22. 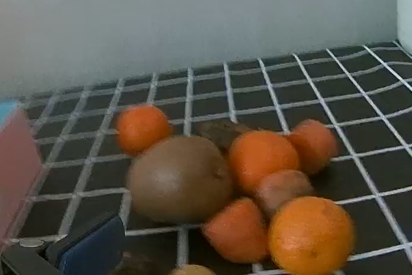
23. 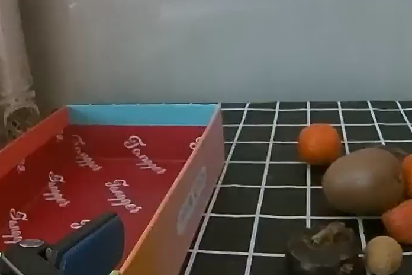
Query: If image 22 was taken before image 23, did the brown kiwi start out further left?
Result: yes
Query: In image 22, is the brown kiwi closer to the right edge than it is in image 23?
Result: no
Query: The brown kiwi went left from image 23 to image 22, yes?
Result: yes
